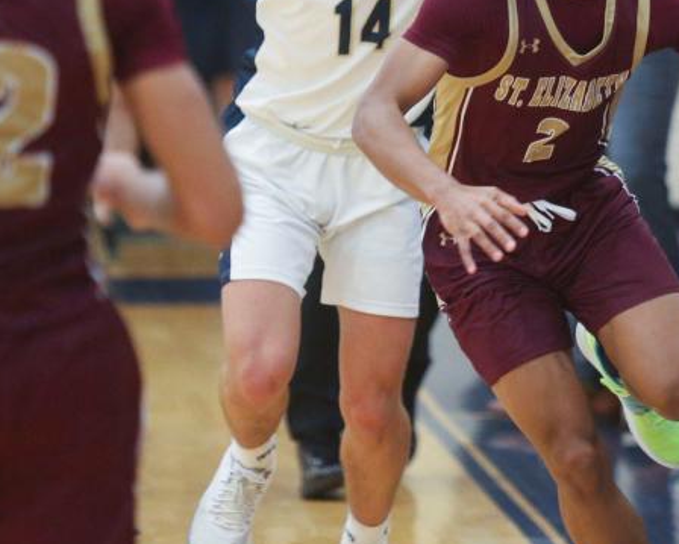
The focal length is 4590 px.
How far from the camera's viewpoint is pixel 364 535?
967 centimetres

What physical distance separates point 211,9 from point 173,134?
44.5 feet

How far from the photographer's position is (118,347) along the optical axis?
585 cm

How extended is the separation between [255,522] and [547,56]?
136 inches

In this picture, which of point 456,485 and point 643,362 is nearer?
point 643,362

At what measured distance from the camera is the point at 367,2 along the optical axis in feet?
32.1

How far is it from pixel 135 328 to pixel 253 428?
24.1ft

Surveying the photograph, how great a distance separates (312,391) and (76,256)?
6.91m

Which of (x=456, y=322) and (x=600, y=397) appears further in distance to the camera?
(x=600, y=397)

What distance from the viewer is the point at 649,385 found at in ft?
29.1

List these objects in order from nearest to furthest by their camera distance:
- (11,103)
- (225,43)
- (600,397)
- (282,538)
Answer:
1. (11,103)
2. (282,538)
3. (600,397)
4. (225,43)

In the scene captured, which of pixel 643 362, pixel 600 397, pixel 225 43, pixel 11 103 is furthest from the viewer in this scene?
pixel 225 43

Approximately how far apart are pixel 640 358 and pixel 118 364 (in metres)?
3.17

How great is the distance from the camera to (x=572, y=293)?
9.12 m

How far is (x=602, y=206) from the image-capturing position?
923cm

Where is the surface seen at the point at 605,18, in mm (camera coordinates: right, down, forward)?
(513, -488, 8844)

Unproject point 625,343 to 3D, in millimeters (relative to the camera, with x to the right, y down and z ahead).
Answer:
(554, 138, 8906)

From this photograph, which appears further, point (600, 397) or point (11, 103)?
point (600, 397)

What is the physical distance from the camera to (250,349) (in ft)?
31.3

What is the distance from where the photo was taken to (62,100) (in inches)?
225

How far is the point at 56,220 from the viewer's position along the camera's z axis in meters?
5.78

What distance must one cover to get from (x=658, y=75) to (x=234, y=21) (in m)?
5.77

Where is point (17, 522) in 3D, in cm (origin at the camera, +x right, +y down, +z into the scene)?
(-40, 31, 570)
